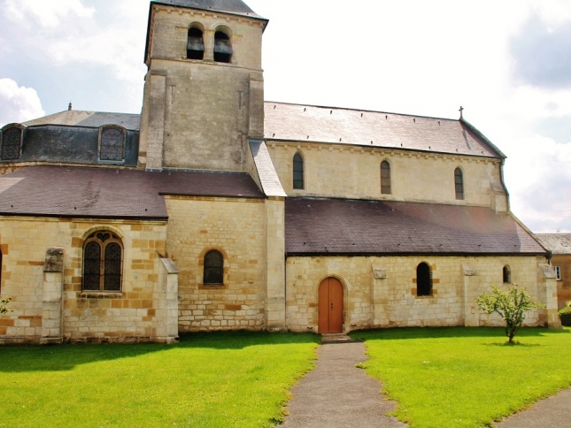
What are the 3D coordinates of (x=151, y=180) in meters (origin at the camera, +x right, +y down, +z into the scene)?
(-6.14, -1.53, 23.20)

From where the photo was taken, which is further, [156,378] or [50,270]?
[50,270]

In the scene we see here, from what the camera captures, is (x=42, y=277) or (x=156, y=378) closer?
(x=156, y=378)

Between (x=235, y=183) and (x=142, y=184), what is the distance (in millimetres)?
4252

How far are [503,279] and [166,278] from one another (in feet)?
57.8

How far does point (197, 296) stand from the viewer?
21.5 metres

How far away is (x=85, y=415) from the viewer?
943cm

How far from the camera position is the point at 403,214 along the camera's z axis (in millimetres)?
27513

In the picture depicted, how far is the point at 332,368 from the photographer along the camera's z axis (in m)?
14.9

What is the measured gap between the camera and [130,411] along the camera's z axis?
9705 millimetres

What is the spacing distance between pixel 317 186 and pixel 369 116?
7316mm

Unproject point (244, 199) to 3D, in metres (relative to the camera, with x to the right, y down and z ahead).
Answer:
(-1.81, -0.65, 22.37)

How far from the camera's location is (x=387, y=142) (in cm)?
2932

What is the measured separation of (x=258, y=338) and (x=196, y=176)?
28.3ft

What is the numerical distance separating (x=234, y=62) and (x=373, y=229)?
11.6 m

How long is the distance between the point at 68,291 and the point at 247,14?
56.5 feet

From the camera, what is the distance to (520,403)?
33.6ft

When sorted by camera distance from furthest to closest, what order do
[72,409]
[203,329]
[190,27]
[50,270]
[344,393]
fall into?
[190,27] → [203,329] → [50,270] → [344,393] → [72,409]

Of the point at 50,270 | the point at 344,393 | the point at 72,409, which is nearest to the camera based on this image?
the point at 72,409

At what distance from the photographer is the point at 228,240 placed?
72.7ft

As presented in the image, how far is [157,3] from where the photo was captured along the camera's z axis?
2605 centimetres

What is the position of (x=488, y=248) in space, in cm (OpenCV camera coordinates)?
(1074, 180, 2626)

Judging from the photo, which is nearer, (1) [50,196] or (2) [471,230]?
(1) [50,196]
